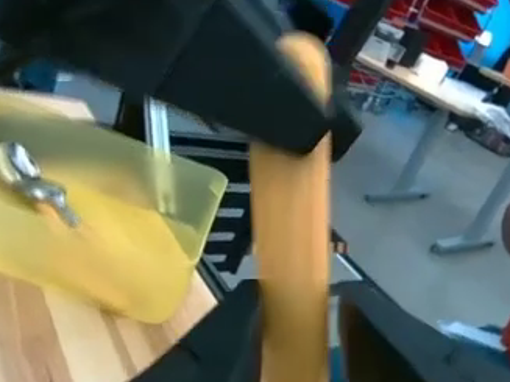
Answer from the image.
* **hand-frame displacement to the orange handle near <295, 267>:** left 2 millimeters / up 14 millimeters / back 10 millimeters
